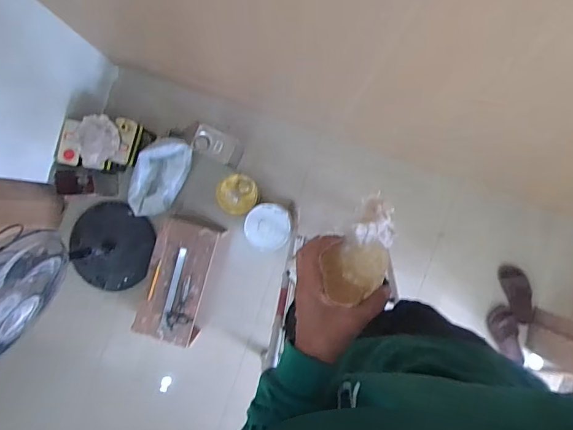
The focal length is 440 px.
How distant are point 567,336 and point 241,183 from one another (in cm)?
134.5

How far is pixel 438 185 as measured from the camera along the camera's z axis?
72.95 inches

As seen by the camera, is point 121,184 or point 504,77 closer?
point 504,77

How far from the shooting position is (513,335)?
1875 mm

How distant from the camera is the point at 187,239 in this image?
171.0 centimetres

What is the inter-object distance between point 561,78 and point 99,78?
1.747m

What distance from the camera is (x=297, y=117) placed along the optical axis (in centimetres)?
189.9

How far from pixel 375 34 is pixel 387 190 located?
61.7 centimetres

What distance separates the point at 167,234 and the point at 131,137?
0.406 meters

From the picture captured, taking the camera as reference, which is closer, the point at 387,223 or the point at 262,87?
the point at 387,223

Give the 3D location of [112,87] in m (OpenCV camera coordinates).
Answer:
(-0.733, -0.536, 1.790)

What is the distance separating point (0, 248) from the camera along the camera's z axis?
0.947m

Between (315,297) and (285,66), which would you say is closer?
(315,297)

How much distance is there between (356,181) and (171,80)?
880mm

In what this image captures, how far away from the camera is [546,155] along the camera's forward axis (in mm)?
1745

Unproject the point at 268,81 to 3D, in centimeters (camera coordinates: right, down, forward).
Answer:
(-7.6, -56.2, 183.7)

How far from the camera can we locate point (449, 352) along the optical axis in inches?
24.96

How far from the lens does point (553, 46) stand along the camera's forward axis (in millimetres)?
1565

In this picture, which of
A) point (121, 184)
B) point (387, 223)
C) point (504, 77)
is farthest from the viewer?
point (121, 184)

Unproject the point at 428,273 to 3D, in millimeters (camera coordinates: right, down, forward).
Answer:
(604, 247, 1910)

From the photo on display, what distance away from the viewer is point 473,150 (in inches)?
70.69

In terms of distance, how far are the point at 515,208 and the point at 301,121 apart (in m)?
0.934

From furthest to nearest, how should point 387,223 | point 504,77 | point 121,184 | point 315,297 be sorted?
point 121,184 → point 504,77 → point 387,223 → point 315,297
